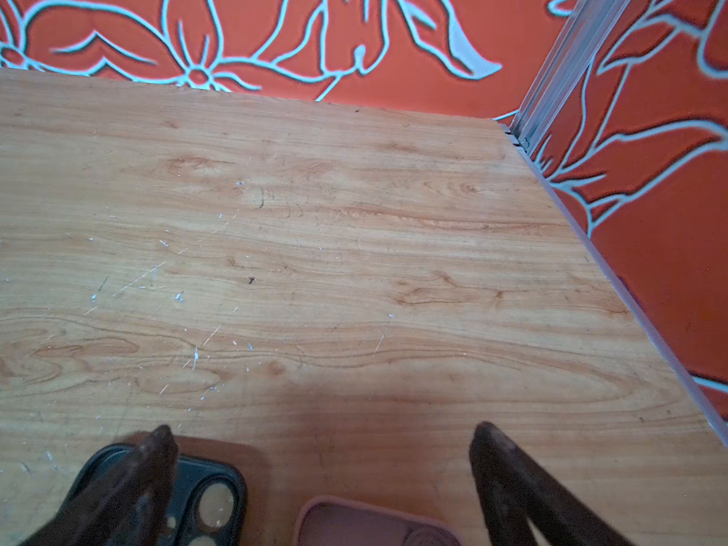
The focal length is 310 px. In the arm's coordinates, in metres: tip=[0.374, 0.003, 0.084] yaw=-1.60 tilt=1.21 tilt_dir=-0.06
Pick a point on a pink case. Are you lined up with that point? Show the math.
Pink case: at (370, 524)
Going straight down, the gripper lands at: (315, 485)
Error right in the picture ≈ 0.025 m
Error up in the picture ≈ -0.013 m
Picture right, in the arm's axes = (cos(yaw), sin(yaw)) = (cos(-1.60), sin(-1.60)) = (-0.029, -1.000)
Picture up, in the arm's axes = (-sin(yaw), cos(yaw)) = (1.000, -0.029)
Move = error right × picture right + error up × picture up = 0.025 × (-0.029, -1.000) + (-0.013) × (1.000, -0.029) = (-0.014, -0.025) m
Target = tip + move = (0.374, 0.003) + (-0.014, -0.025) = (0.360, -0.022) m
Length of the move = √((-0.014)² + (-0.025)²) = 0.029 m
Lined up (within 0.02 m)? 0.029 ≥ 0.02, so no
